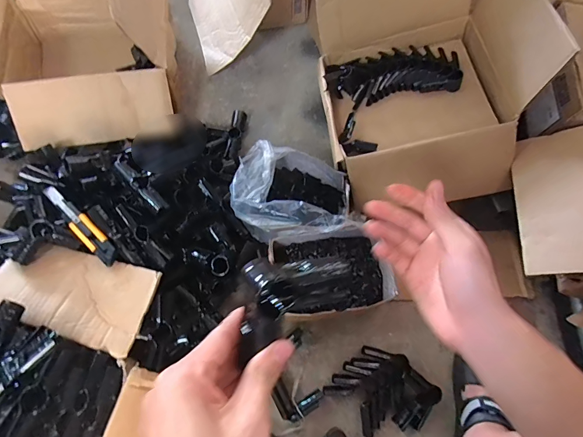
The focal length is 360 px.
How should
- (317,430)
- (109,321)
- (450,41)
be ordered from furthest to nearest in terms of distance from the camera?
(450,41) > (317,430) > (109,321)

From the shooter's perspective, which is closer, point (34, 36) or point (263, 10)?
point (263, 10)

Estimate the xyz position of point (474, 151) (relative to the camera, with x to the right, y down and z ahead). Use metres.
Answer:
(0.331, -0.121, 0.652)

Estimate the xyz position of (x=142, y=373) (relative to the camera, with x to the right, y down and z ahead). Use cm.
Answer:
(-22.3, 23.2, 53.9)

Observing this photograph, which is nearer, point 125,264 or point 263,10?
point 125,264

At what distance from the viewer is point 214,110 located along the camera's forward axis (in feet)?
2.989

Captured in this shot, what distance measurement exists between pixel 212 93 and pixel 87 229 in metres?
0.484

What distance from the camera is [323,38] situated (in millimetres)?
769

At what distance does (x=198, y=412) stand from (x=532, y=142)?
0.718 m

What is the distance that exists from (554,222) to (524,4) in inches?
14.71

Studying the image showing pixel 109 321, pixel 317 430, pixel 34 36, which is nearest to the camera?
pixel 109 321

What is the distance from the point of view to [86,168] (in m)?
0.651

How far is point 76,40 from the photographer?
0.960 metres

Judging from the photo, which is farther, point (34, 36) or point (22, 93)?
point (34, 36)

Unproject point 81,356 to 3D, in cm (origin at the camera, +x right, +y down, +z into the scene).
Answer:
(-30.0, 19.8, 51.5)

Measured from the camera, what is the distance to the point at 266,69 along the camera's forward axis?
3.148 ft

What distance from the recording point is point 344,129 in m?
0.759

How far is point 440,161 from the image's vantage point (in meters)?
0.677

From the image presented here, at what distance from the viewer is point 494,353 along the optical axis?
0.296 metres

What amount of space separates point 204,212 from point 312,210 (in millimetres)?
206

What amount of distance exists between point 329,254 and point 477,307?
395mm

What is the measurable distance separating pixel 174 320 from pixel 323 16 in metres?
0.641

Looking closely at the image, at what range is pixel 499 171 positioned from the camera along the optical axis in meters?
0.669
